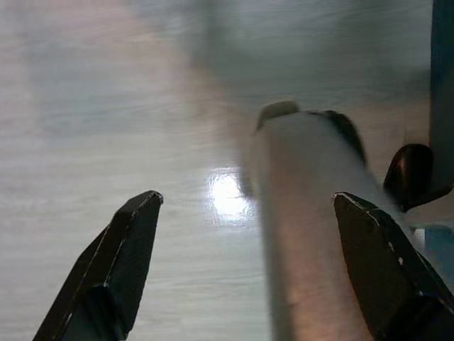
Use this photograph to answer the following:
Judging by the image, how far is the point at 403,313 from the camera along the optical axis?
70 millimetres

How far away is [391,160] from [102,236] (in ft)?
1.918

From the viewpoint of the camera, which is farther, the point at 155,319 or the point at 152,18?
the point at 155,319

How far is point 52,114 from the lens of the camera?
1.772 ft

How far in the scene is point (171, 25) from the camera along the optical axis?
50.7 cm

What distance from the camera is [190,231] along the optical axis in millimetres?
582

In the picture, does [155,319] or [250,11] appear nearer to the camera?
[250,11]

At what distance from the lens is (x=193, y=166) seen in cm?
55.7

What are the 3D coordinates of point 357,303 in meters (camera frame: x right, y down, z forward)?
(0.042, 0.045, 0.096)

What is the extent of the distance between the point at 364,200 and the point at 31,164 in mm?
633

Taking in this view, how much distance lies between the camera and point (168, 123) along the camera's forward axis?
54.1 centimetres

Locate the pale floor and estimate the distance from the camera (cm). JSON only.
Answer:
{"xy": [107, 106], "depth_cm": 53.6}

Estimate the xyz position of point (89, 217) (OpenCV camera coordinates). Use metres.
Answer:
(-0.283, 0.094, 0.578)

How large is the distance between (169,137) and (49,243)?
334 millimetres

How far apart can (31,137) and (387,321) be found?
0.641m

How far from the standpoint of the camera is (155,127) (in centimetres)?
54.2

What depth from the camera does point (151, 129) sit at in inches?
21.37
